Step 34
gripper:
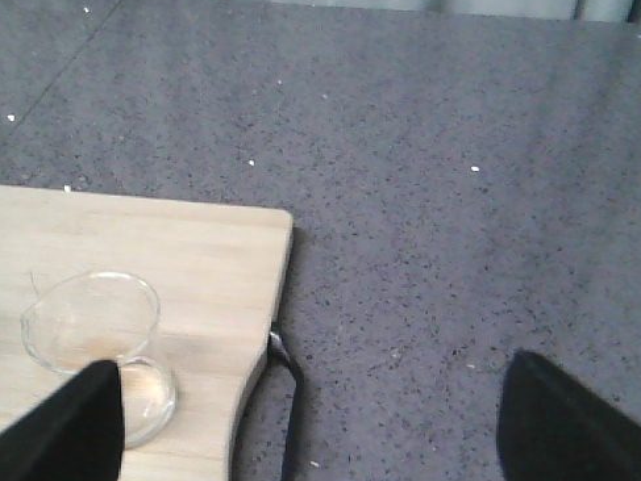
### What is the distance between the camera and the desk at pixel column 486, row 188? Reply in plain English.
I'd estimate 423 mm.

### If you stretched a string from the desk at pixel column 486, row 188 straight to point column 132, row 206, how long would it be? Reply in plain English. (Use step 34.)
Approximately 224 mm.

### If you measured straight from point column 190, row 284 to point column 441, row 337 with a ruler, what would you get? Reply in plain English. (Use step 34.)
Best guess: 133 mm.

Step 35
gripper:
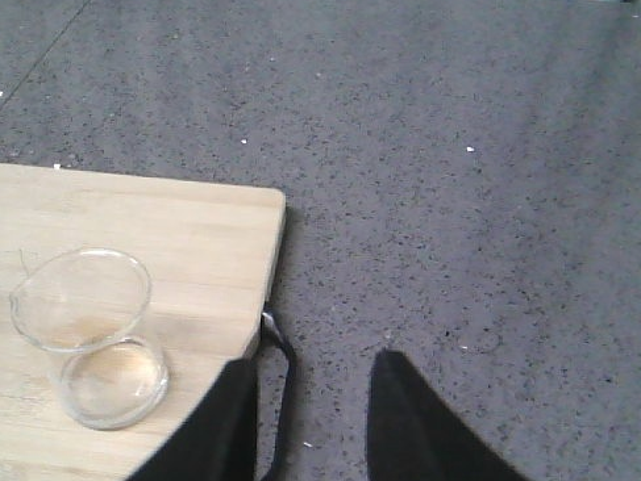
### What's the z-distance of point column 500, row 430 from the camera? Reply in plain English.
Maybe 290 mm.

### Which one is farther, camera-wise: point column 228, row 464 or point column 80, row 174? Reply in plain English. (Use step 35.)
That's point column 80, row 174.

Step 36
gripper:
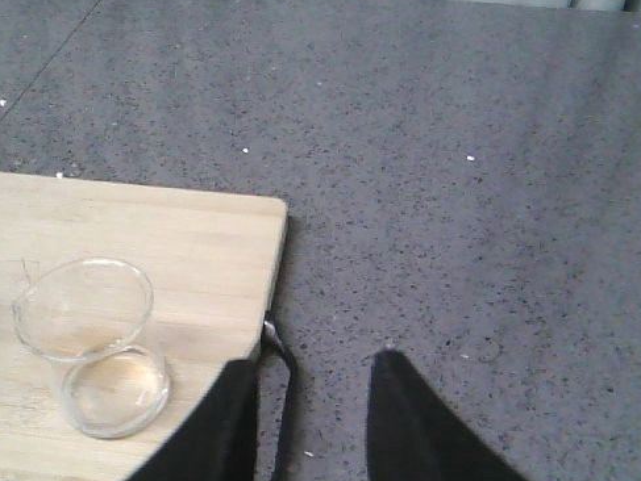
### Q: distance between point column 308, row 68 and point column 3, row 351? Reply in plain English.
Close to 317 mm.

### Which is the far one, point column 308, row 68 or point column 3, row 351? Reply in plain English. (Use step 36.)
Point column 308, row 68 sits farther back.

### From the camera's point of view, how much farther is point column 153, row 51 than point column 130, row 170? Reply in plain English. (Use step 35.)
By about 102 mm.

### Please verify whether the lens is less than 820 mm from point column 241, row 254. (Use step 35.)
yes

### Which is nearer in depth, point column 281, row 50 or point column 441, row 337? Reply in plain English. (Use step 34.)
Should be point column 441, row 337.

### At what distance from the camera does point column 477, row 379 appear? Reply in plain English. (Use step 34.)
Point column 477, row 379 sits about 316 mm away.

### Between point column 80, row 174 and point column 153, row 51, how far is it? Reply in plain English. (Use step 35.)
That's roughly 174 mm.

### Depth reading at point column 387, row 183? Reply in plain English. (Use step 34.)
The depth is 425 mm.

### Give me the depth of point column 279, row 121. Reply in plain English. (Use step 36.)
It's roughly 461 mm from the lens.

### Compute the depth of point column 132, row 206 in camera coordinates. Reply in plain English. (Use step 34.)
Estimated at 377 mm.

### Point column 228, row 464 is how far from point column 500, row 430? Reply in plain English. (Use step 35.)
Around 234 mm.

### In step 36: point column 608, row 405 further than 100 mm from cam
yes

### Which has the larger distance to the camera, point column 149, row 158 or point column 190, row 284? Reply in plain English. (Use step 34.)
Point column 149, row 158 is more distant.

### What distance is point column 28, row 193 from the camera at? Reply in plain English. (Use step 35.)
Looks like 365 mm.

